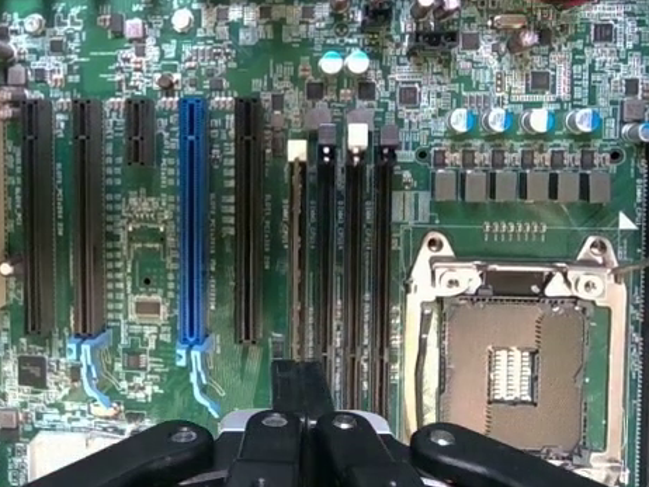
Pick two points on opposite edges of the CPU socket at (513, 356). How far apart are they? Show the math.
Actual size ≈ 7.8 cm
Opposite edges: (404, 353), (624, 360)
Apparent size = √((624 - 404)² + (360 - 353)²) = 220 px
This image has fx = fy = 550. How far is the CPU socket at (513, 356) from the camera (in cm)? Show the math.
Distance = focal length × actual size / apparent size = 550 × 7.8 / 220 = 19.5 cm
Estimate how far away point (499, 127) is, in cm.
19.0
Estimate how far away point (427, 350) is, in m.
0.203
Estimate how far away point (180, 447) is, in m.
0.089
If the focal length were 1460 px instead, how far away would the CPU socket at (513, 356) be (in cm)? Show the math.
Distance = focal length × actual size / apparent size = 1460 × 7.8 / 220 = 51.8 cm
